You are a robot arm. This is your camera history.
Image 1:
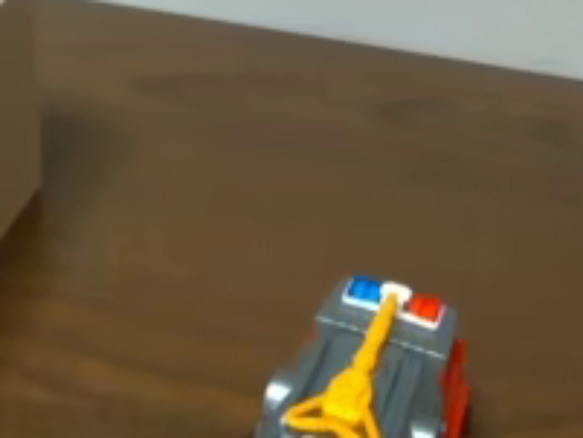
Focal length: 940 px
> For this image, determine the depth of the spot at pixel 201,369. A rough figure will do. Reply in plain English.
The estimated depth of the spot at pixel 201,369 from the camera is 352 mm.
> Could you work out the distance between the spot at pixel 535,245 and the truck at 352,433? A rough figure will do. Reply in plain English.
The truck at 352,433 lies at a distance from the spot at pixel 535,245 of about 228 mm.
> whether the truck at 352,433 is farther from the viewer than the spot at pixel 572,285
No.
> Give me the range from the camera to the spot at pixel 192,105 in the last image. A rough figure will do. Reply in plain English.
From where the picture was taken, the spot at pixel 192,105 in the last image is about 518 mm away.
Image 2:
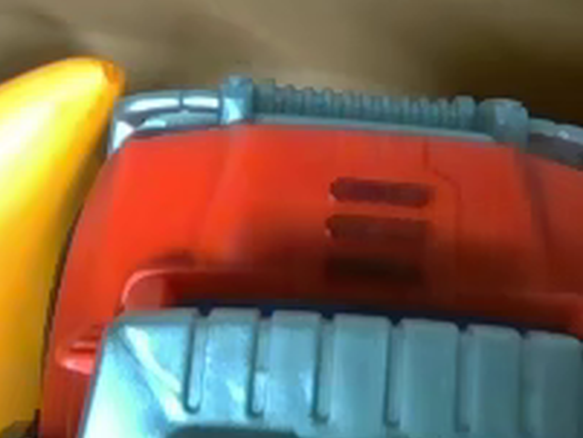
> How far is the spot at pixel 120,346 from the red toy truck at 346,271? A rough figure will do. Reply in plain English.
Between the spot at pixel 120,346 and the red toy truck at 346,271, the distance is 19 mm.
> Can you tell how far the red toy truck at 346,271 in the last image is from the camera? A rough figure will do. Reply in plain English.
The red toy truck at 346,271 in the last image sits 78 mm from the camera.
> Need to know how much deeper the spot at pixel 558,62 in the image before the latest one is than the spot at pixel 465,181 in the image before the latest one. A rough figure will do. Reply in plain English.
With the spot at pixel 465,181 in the image before the latest one set to zero depth, the spot at pixel 558,62 in the image before the latest one sits at 107 mm.
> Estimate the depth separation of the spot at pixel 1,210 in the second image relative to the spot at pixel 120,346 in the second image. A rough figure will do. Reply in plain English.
Seen from the camera, the spot at pixel 1,210 in the second image lies further off than the spot at pixel 120,346 in the second image by about 64 mm.
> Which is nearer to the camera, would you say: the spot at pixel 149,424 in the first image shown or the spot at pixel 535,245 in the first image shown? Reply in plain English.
Between the spot at pixel 149,424 in the first image shown and the spot at pixel 535,245 in the first image shown, the one that comes first in depth is the spot at pixel 149,424 in the first image shown.
